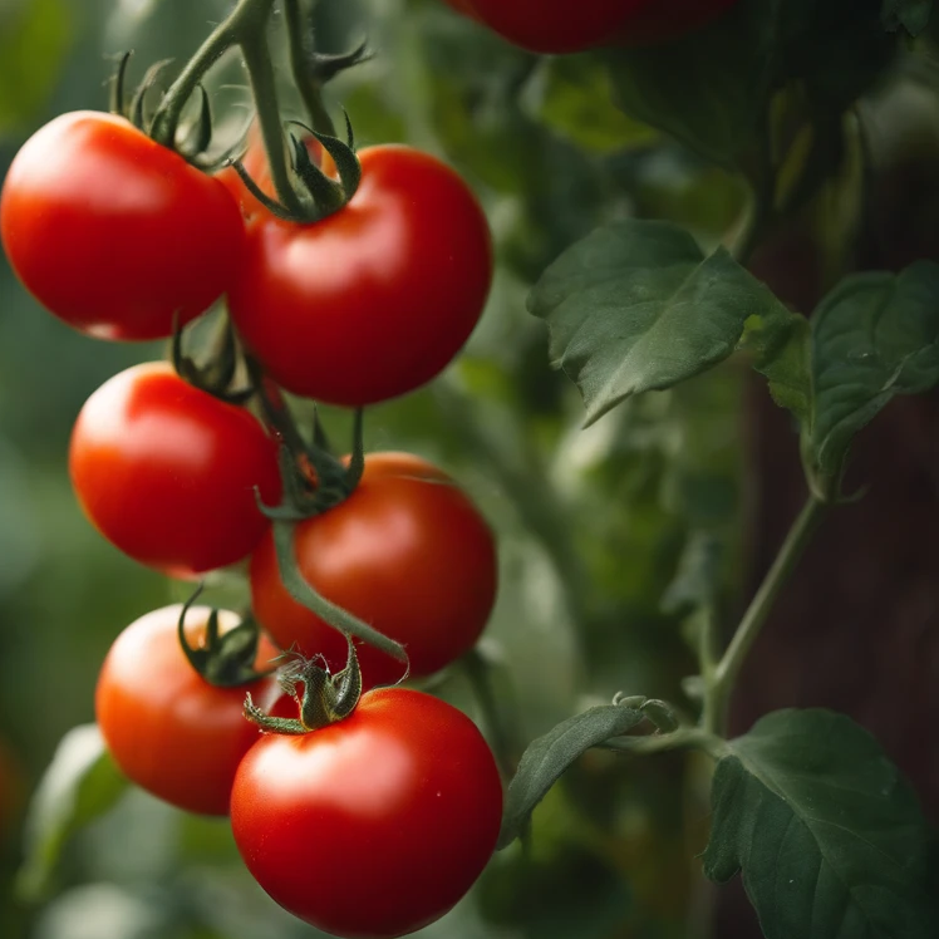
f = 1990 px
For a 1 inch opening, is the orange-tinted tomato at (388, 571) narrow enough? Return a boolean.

false

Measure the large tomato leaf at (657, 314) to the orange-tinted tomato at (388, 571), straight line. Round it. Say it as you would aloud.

three inches

